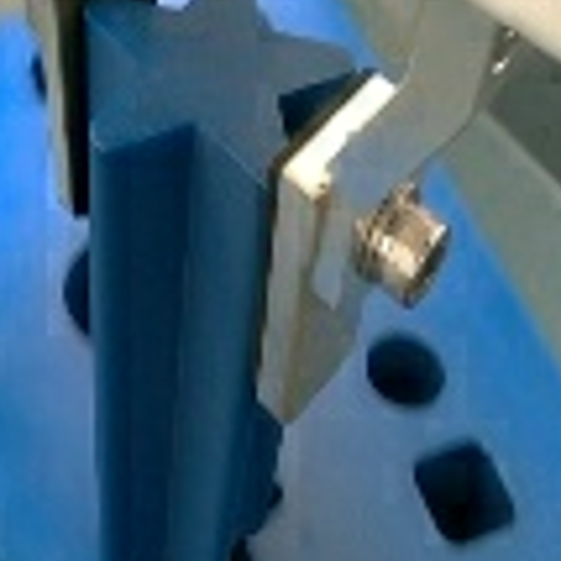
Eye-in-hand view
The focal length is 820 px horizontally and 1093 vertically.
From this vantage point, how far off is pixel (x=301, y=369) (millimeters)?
127 millimeters.
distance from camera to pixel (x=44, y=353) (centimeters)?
23.2 centimeters.
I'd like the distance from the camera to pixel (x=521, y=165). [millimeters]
379 millimeters.
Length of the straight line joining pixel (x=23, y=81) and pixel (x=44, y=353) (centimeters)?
10.2 centimeters.
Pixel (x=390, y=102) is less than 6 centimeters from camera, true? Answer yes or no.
No.
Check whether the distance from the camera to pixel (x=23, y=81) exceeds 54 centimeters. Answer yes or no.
No.
